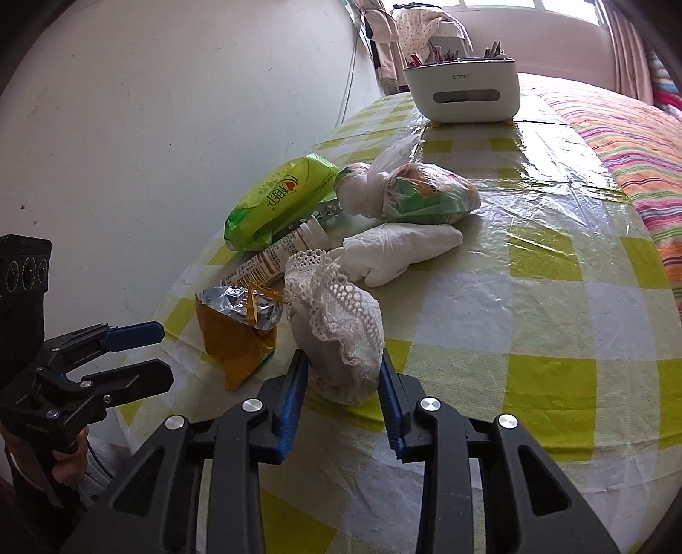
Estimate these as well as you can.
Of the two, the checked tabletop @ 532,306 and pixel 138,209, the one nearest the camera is the checked tabletop @ 532,306.
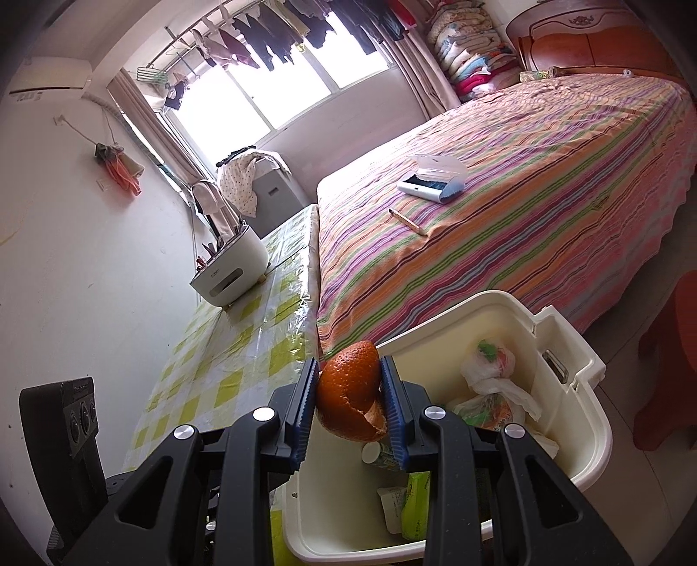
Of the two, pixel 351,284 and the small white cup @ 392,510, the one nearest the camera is the small white cup @ 392,510.
